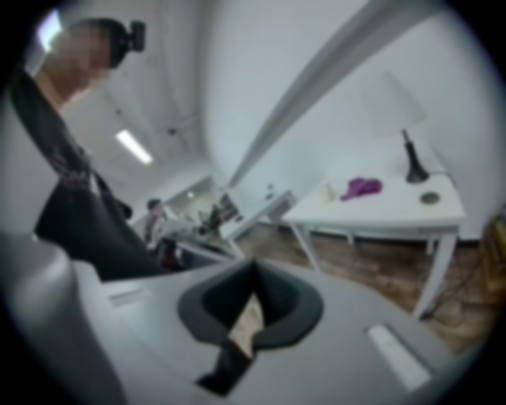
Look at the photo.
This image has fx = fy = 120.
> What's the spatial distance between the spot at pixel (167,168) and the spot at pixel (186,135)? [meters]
1.32 meters
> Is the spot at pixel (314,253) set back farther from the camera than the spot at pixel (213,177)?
No
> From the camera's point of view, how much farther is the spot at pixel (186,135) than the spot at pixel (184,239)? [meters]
2.41 meters
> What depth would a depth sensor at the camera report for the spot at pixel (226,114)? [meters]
1.40 meters
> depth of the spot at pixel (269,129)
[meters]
1.17 meters
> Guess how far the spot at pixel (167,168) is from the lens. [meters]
3.17 meters
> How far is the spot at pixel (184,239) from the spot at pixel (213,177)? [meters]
3.79 meters
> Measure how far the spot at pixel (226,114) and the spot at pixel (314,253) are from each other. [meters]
1.87 meters
